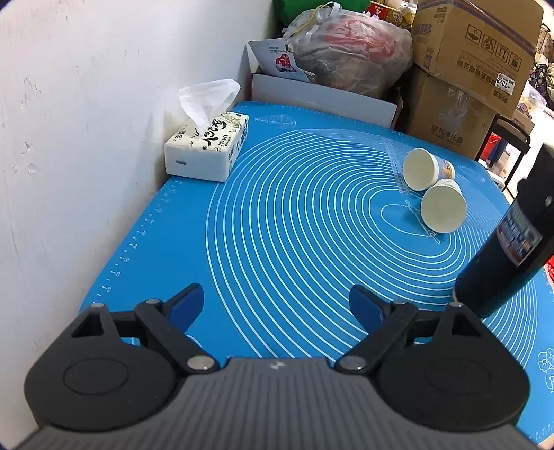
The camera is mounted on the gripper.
Measured from the camera, the spot at (220, 125) sits behind the spot at (150, 230) by 7 centimetres.
Measured from the camera, the spot at (196, 129) sits behind the spot at (115, 98) by 12 centimetres.
Measured from the camera, the spot at (337, 56) sits behind the spot at (314, 298) by 30 centimetres.
The spot at (416, 44) is at a depth of 53 centimetres.
The estimated distance from the spot at (220, 125) to the spot at (115, 98) is 16 centimetres.
The direct distance between the spot at (196, 129) and the spot at (337, 56) works out to 45 centimetres.
Going straight from the spot at (150, 230) to the spot at (314, 298) covers 19 centimetres.
